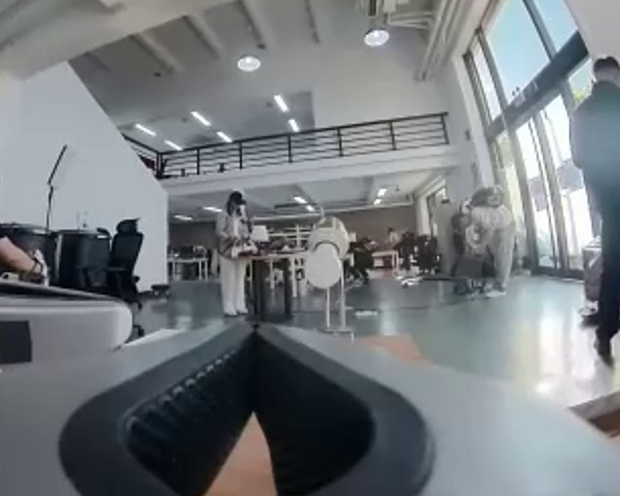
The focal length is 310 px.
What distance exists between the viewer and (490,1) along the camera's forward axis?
3920 millimetres

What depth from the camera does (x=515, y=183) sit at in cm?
494.6

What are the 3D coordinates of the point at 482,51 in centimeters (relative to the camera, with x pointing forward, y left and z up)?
(466.5, -337.3, 341.5)

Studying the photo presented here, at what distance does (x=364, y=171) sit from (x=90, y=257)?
5710mm

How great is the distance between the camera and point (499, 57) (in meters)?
4.364

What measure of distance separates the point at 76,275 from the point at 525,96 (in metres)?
6.575

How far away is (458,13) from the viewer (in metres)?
4.438

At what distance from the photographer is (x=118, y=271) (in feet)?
8.679

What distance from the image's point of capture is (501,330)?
8.855 ft

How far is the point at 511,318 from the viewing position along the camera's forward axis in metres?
2.989

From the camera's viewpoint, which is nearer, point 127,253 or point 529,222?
point 127,253

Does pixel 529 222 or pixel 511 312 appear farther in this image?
pixel 529 222

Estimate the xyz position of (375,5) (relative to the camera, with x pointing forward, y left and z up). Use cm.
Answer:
(434.8, -131.6, 418.5)

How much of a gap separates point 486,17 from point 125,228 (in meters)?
6.658

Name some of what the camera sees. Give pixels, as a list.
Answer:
- lamp [328, 269]

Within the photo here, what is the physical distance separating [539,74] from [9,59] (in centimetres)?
626.3

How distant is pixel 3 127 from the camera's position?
1734 millimetres
